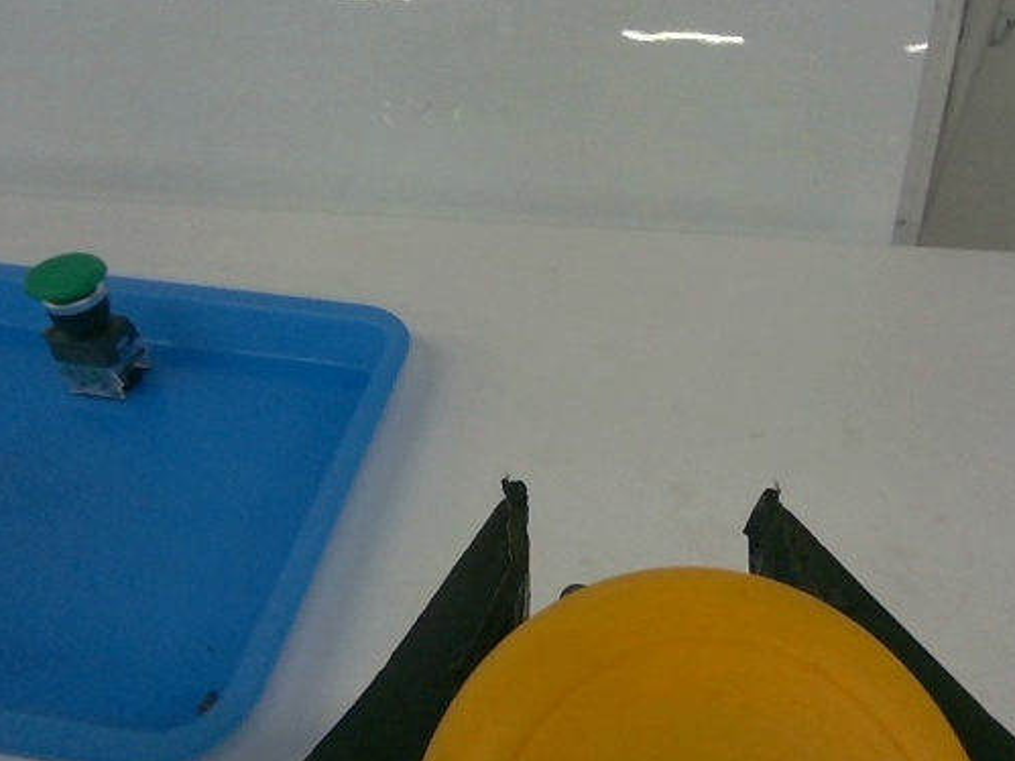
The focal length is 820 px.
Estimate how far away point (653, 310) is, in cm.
53.7
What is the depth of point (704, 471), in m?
0.434
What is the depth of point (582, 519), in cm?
40.6
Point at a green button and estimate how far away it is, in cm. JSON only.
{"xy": [68, 277], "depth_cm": 40.8}
